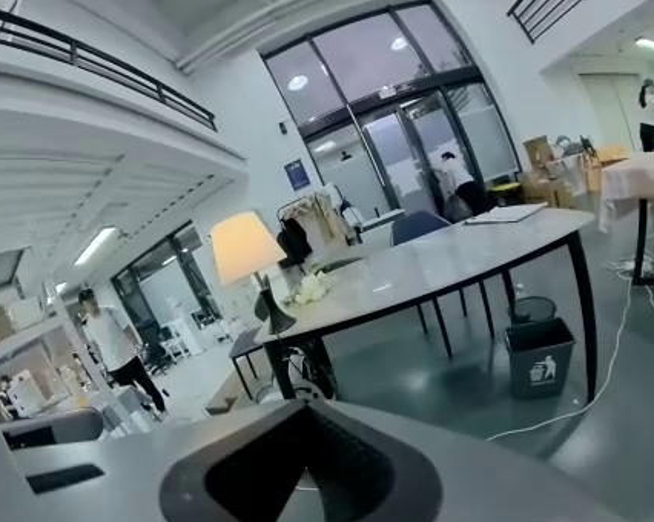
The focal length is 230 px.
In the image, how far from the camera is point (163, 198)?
3.507 metres

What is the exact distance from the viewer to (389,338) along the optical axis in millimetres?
1702

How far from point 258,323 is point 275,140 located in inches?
123.04

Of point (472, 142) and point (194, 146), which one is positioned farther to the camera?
point (472, 142)

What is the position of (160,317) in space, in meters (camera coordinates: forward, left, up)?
(4.477, 3.847, -1.231)

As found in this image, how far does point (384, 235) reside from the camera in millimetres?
3262

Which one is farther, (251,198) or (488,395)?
(251,198)

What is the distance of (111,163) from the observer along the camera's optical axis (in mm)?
1882

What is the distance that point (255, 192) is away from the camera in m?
3.779

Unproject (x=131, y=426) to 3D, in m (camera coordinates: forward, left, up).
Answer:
(0.786, 1.022, -0.849)

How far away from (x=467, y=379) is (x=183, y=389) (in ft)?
11.049

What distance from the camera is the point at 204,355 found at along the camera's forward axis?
3.788 metres

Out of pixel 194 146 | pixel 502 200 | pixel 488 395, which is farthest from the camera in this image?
pixel 502 200

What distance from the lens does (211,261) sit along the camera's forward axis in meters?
3.743

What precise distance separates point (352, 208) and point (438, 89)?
2.716 meters

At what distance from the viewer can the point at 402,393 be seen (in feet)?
3.659

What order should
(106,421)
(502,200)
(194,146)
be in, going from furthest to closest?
(502,200)
(194,146)
(106,421)

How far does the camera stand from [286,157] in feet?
12.006

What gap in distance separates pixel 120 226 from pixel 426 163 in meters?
5.436

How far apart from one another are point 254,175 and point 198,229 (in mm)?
1469

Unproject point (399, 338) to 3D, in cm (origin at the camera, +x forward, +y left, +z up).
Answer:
(165.0, -55.4, -57.0)

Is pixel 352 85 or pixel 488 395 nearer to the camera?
pixel 488 395

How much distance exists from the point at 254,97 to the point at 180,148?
2.209 m
